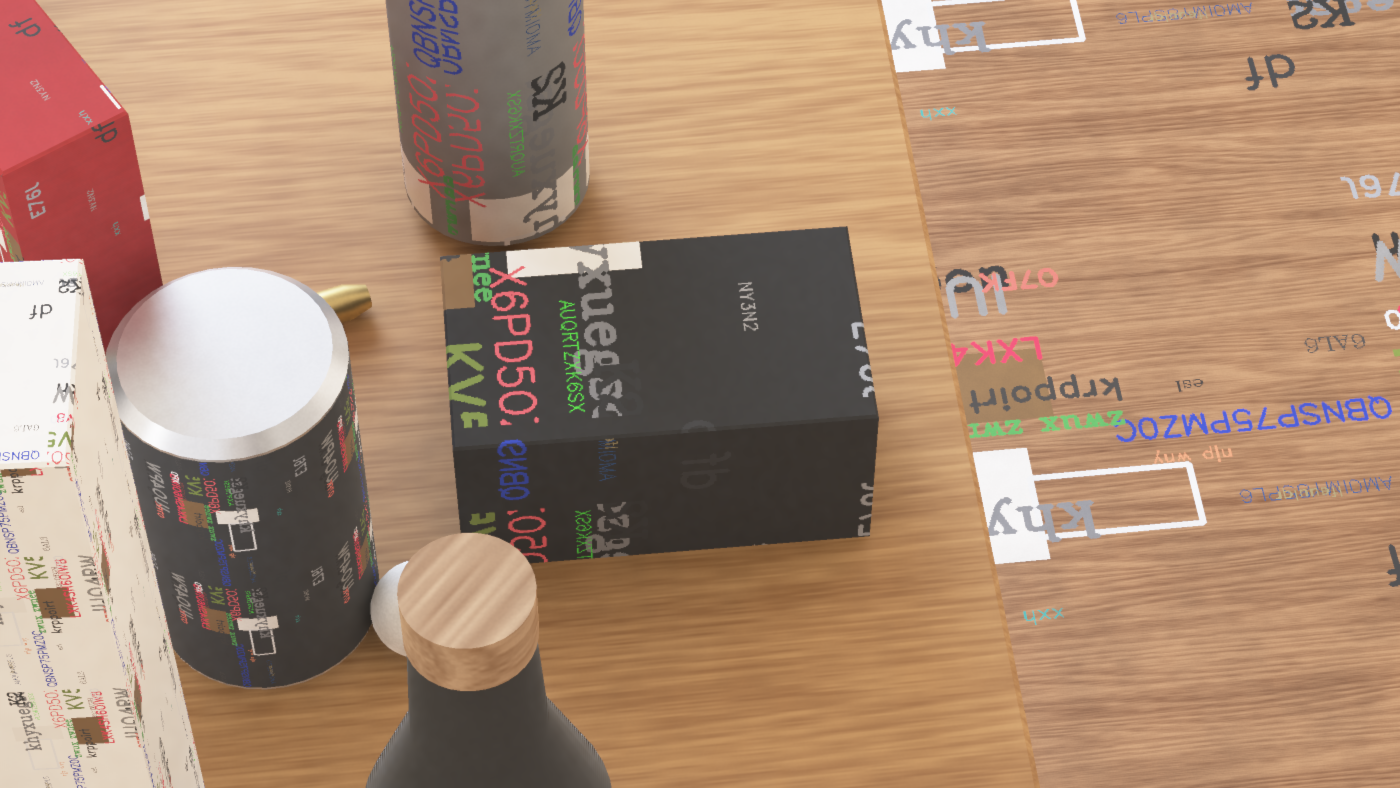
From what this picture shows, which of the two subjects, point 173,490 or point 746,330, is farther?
point 746,330

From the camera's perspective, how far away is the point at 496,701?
71.8 cm

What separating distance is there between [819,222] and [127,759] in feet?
1.32

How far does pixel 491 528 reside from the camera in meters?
0.97

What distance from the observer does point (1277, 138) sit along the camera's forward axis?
209.7 cm

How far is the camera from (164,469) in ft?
2.88

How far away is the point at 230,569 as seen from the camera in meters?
0.91

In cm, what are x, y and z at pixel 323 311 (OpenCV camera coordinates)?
(-10.2, -2.2, 89.3)

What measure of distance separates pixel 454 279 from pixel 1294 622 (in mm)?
1002

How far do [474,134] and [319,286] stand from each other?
0.263 feet

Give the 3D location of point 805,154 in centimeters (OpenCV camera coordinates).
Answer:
(3.5, -7.9, 108.9)

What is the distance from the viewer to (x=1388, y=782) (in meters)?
1.81

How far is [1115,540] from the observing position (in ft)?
6.26

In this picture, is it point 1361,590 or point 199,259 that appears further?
point 1361,590

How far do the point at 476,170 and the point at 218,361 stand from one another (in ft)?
0.56

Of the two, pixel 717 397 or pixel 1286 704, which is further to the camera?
pixel 1286 704

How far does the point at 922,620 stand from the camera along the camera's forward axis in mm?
978
